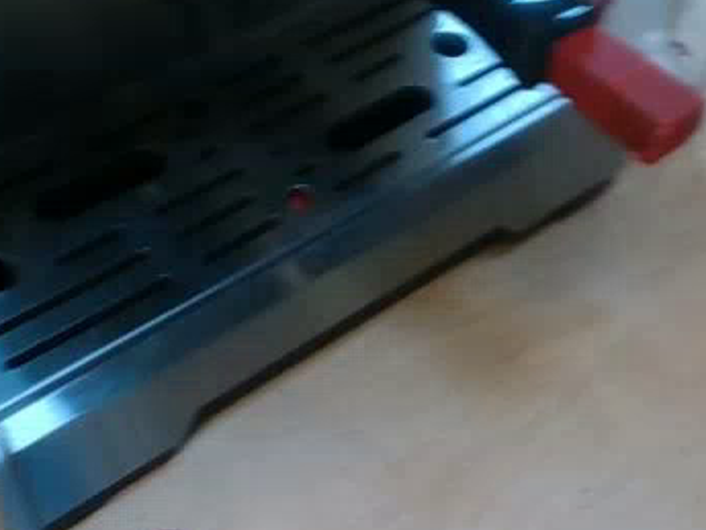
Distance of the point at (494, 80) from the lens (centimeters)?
52.7cm
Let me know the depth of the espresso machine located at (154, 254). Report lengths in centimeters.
44.9cm
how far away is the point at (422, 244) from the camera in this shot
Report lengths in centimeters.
48.6cm
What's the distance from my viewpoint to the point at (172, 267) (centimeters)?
44.5cm
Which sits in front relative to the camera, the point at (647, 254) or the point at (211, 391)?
the point at (211, 391)
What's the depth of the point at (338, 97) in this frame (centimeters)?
51.5cm
